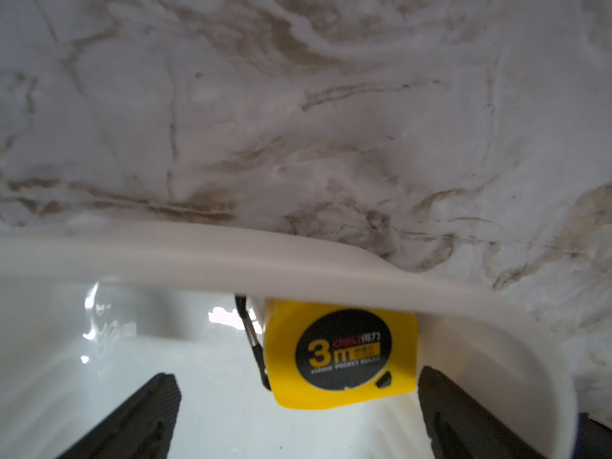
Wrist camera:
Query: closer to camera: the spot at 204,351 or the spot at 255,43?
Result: spot at 255,43
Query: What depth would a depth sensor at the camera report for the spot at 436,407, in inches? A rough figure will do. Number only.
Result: 3
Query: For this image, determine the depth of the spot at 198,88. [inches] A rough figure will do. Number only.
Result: 3
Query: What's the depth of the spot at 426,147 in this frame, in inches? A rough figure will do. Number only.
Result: 4
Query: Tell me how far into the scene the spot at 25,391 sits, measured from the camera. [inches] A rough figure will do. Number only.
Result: 3
